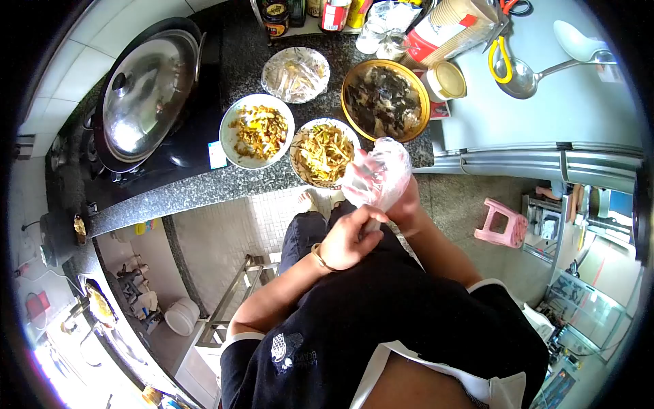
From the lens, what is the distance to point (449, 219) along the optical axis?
1.424m

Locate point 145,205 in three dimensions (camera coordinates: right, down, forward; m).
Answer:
(-0.575, -0.023, 0.462)

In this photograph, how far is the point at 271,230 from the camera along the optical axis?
131.3 cm

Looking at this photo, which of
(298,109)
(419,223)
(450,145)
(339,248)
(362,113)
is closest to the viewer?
(339,248)

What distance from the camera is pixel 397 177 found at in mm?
334

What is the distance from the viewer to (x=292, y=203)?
1.270 m

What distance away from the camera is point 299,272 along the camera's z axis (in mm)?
324

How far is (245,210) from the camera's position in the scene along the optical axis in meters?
1.244

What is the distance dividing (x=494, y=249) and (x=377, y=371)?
1954 millimetres

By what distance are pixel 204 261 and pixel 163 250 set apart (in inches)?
13.23

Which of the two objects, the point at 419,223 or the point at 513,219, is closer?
the point at 419,223

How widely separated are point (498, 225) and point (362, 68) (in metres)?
1.829

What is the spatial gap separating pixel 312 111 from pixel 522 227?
177.7cm

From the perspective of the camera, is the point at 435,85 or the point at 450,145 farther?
the point at 450,145

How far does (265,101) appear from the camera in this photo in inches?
17.35

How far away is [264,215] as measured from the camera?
1.277m

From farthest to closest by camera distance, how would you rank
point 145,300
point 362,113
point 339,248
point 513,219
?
point 513,219 > point 145,300 > point 362,113 > point 339,248

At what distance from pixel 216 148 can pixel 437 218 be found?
56.80 inches

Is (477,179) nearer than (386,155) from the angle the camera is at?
No

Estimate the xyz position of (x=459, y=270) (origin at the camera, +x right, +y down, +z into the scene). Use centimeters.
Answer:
(22.2, 10.0, 30.3)

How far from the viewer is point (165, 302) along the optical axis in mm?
1117

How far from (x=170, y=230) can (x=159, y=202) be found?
0.910 m

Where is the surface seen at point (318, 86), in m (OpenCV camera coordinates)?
(-0.030, -0.295, 0.428)
